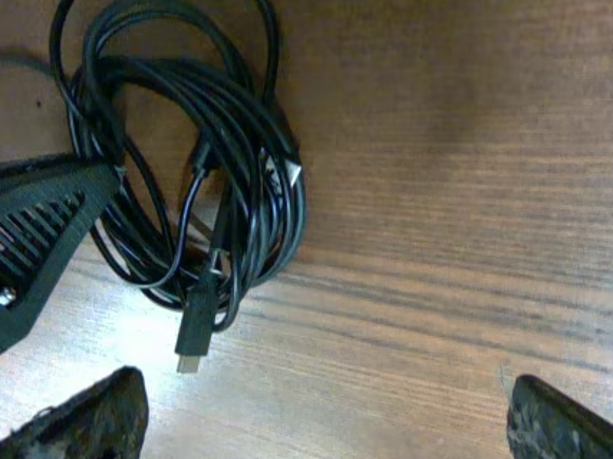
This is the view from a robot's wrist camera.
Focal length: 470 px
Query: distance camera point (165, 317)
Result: 23.7 centimeters
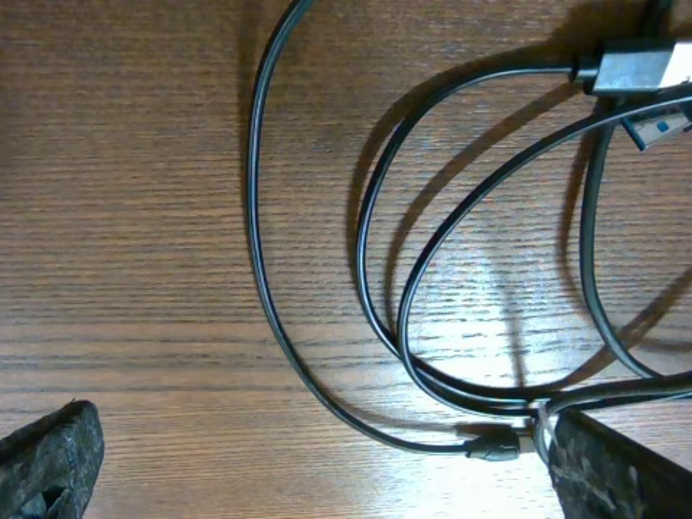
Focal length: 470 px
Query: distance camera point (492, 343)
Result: 16.9 centimeters
